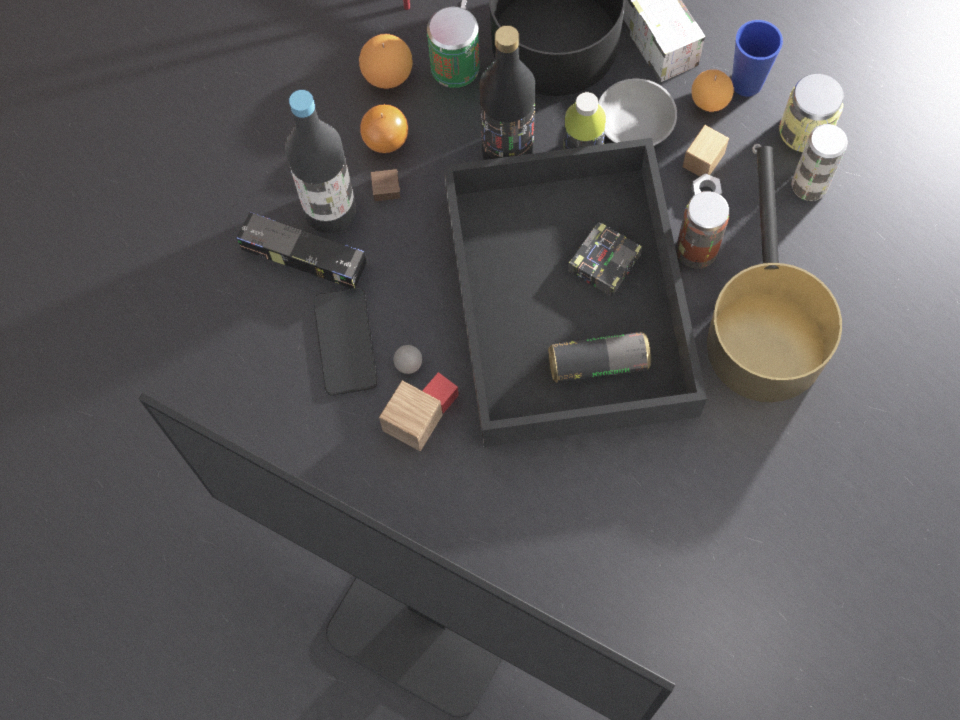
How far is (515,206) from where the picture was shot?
2.03m

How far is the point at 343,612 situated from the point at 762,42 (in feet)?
3.34

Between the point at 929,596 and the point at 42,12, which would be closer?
the point at 929,596

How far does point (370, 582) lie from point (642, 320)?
0.55 m

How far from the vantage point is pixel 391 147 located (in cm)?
203.3

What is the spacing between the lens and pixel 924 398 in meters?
1.91

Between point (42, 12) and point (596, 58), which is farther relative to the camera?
point (42, 12)

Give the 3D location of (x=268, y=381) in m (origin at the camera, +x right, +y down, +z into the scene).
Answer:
(-0.296, 0.030, 1.943)

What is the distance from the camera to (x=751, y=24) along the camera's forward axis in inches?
79.02

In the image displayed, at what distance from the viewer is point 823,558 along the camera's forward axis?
1835 mm

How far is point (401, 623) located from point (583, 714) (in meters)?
0.26

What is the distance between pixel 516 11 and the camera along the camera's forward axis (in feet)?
7.05

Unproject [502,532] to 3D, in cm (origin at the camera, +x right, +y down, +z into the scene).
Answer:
(3.0, 23.1, 185.8)

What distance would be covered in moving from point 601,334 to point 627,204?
0.686 feet

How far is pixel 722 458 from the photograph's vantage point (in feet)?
6.19

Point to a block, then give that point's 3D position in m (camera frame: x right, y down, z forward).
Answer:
(411,415), at (-0.092, 0.074, 1.857)

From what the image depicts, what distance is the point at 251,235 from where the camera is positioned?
198.1 centimetres

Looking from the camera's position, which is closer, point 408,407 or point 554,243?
point 408,407

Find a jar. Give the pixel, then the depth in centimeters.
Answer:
(702, 229), 187.6 centimeters
